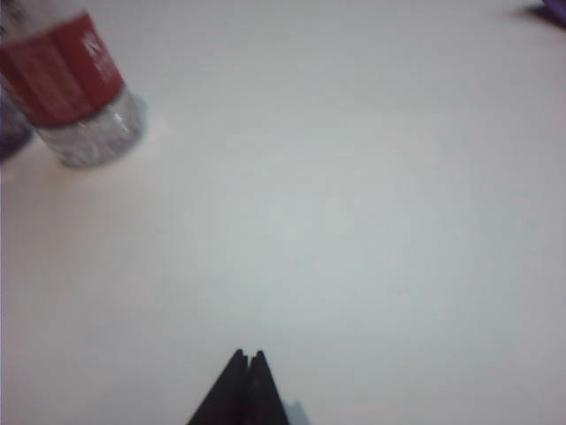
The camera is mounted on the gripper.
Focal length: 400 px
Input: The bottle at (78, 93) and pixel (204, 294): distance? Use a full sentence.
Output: The vector from the bottle at (78, 93) to pixel (204, 294) has a length of 144 mm.
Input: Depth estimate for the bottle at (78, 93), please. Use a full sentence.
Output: The camera's distance to the bottle at (78, 93) comes out to 236 mm.
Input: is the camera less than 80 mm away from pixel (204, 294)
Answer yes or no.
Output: No.
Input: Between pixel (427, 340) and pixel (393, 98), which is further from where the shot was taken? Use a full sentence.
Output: Between pixel (393, 98) and pixel (427, 340), the more distant from the lens is pixel (393, 98).
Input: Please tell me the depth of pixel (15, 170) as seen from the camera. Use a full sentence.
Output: The distance between the lens and pixel (15, 170) is 283 mm.
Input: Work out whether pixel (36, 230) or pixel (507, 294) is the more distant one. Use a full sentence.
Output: Of pixel (36, 230) and pixel (507, 294), the camera is farther from pixel (36, 230).
